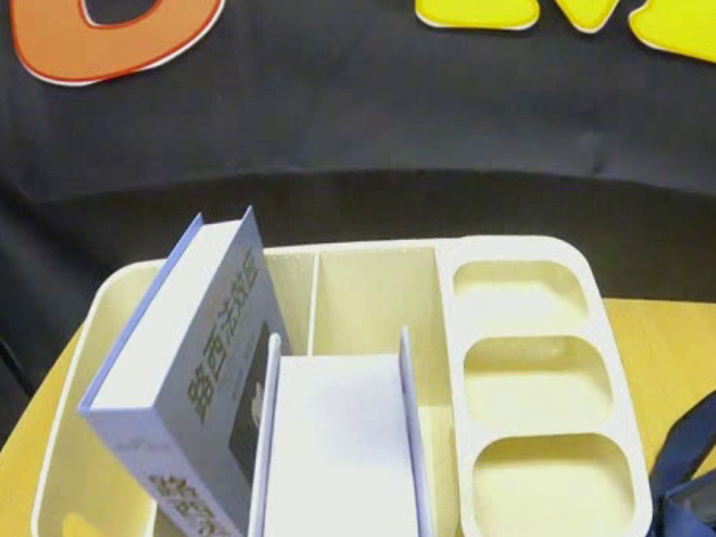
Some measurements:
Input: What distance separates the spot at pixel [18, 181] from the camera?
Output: about 533 mm
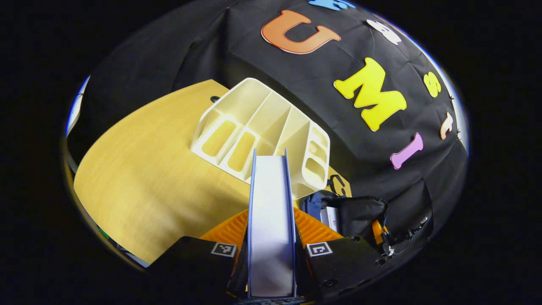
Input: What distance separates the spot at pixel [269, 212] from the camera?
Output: about 106 mm
